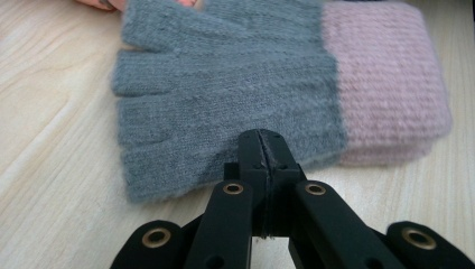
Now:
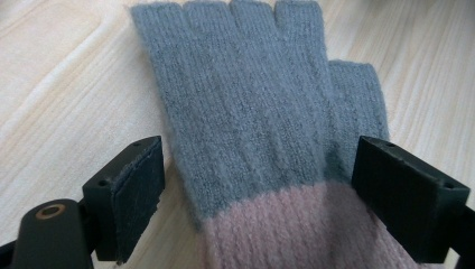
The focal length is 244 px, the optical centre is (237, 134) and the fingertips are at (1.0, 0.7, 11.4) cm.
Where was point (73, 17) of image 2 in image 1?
[39, 98]
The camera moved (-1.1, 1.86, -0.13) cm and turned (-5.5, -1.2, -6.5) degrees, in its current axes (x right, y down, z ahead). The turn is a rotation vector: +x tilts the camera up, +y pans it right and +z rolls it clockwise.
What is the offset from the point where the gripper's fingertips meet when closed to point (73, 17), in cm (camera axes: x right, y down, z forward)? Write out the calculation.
In image 1: (39, 98)
Lens distortion: small
With the camera's turn undone = (39, 98) rotated by (5.5, 1.2, 6.5) degrees = (50, 52)
Parallax in y = 52 - 17 = 35 px
Pixels from centre = 52 - 134 = -82 px
Depth = (focal length · move down - pixels from centre · move ahead) / parallax = (244 · 1.86 - (-82) · (-0.13)) / 35 = (453.84 - 10.66) / 35 = 443.18 / 35 = 12.7 cm
Right of the camera ≈ -8.7 cm
Down from the camera ≈ -6.2 cm
From the fingertips = (right, down, depth) - fingertips = (-8.7, -6.2, 12.7) - (1.0, 0.7, 11.4) = (-9.7, -6.9, 1.3) cm
Between the fingers? no
